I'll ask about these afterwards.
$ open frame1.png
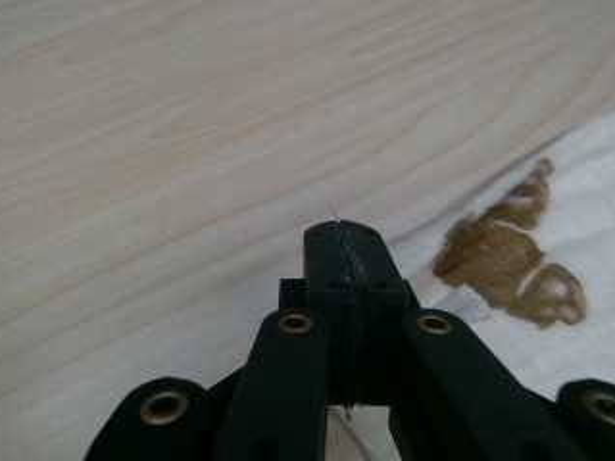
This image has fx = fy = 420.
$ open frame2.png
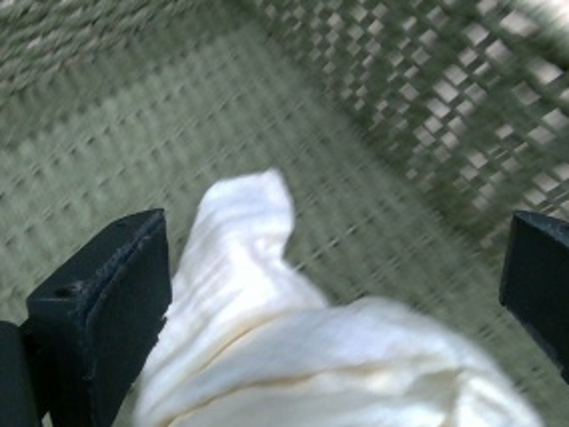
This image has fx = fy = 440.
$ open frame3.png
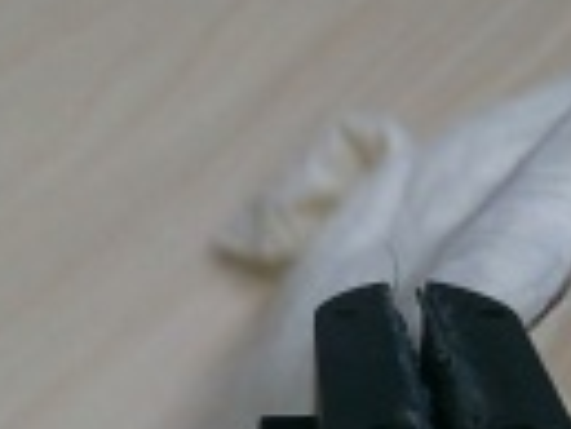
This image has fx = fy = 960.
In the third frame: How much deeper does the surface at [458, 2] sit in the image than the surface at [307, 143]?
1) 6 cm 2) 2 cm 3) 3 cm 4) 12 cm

1

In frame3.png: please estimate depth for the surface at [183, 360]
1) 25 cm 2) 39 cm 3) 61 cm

1

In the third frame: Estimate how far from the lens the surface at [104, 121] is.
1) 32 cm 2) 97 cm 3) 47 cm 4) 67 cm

1

